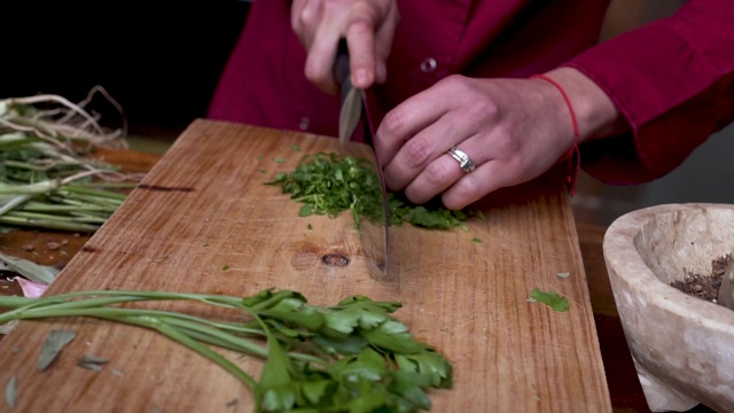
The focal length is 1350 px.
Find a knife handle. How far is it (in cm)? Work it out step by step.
Location: (341, 63)
Opposite edges: (340, 85), (343, 39)
Span in pixels = √((343 − 340)² + (85 − 39)²) = 46 px
Actual span ≈ 3.8 cm
Depth = focal length × actual span ÷ span in pixels = 1350 × 3.8 ÷ 46 = 111.5 cm
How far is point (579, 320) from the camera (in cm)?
102.0
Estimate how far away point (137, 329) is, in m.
0.95
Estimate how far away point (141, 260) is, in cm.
103.8
